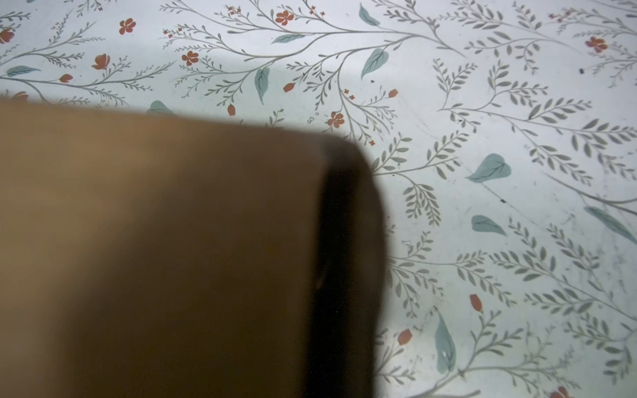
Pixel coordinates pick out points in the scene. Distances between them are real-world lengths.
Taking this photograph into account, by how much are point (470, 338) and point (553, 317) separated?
0.054 metres

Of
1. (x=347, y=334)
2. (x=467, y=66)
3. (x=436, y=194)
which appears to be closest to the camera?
(x=347, y=334)

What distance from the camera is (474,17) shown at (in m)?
0.202

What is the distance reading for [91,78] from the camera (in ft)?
0.624

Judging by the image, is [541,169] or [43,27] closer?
[541,169]

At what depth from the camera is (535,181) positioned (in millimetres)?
172

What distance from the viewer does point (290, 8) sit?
0.673ft

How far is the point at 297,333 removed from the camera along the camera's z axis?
81 mm

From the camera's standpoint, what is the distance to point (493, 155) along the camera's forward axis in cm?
17.6

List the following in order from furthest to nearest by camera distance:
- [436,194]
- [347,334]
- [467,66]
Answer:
[467,66], [436,194], [347,334]

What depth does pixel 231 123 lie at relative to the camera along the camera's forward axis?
0.181 meters

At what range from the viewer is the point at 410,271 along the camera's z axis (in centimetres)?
15.8

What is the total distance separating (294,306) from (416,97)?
17.0 cm

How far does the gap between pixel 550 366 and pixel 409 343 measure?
0.082m

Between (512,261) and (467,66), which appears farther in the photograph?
(467,66)

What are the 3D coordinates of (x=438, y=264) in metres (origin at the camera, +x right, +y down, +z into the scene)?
(0.079, 0.040, 0.159)

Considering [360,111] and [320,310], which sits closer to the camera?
[320,310]

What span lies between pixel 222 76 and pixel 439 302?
22.8 cm

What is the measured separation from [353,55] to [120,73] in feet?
0.667

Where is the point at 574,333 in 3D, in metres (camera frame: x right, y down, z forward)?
(0.155, 0.076, 0.151)

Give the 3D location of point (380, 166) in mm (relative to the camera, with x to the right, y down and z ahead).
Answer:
(45, -23, 174)

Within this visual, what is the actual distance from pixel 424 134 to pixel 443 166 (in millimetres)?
26

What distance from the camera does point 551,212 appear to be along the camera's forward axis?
16.7 centimetres
